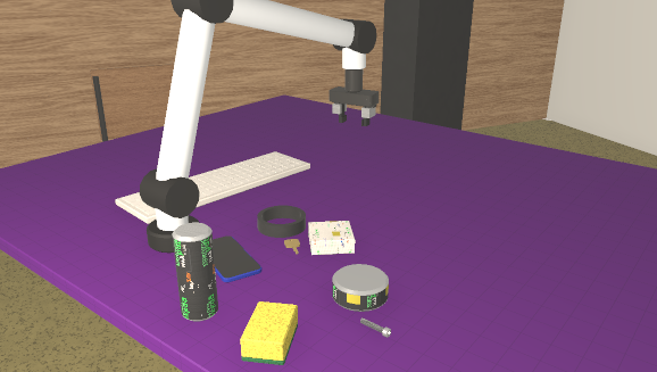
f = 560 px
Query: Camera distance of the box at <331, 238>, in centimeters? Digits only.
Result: 98.1
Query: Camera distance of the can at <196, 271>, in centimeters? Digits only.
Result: 76.9
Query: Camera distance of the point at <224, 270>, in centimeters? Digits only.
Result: 91.8
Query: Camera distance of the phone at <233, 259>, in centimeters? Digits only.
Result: 94.8
